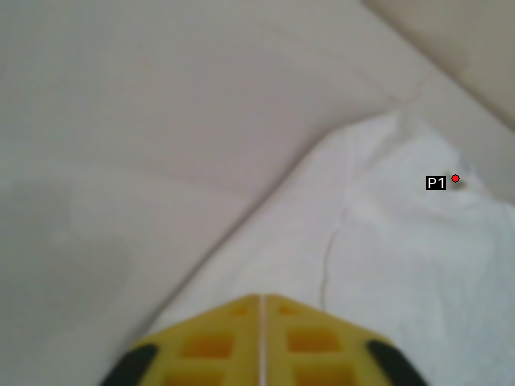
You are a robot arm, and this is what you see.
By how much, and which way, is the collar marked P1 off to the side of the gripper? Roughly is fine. 22 centimetres right
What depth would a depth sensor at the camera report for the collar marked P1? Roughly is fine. 35 centimetres
